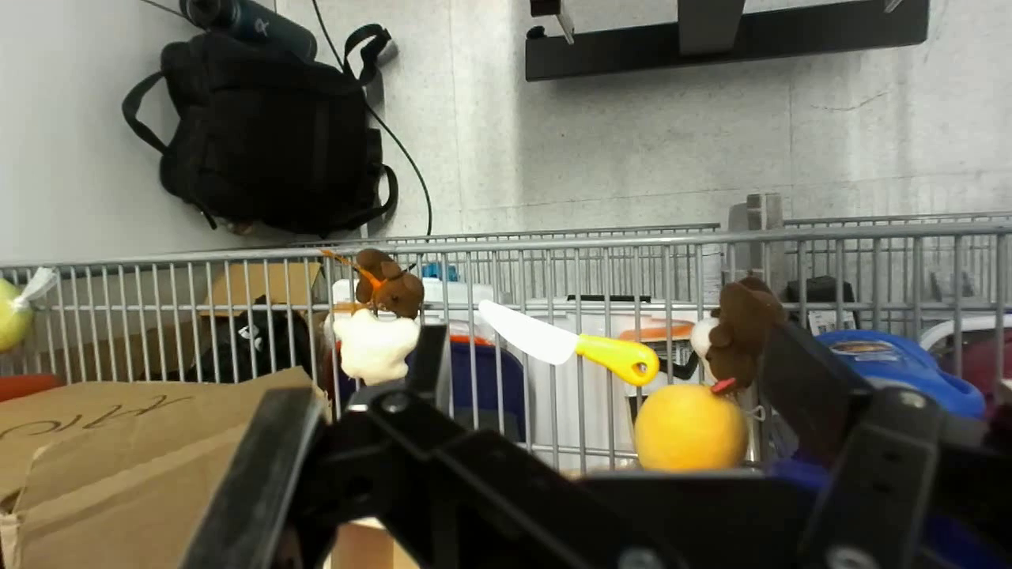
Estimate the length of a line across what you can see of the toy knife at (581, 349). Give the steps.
Real size ≈ 12.3 cm
Opposite edges: (489, 323), (658, 371)
Apparent size = √((658 - 489)² + (371 - 323)²) = 176 px
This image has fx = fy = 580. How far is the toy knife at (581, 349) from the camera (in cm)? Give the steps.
Distance = focal length · real size / apparent size = 580 · 12.3 / 176 = 40.5 cm
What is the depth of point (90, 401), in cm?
46.8
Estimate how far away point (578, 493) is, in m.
0.087
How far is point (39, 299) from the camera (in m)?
0.545
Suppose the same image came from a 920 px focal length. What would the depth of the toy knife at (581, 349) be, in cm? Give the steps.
Distance = focal length · real size / apparent size = 920 · 12.3 / 176 = 64.3 cm
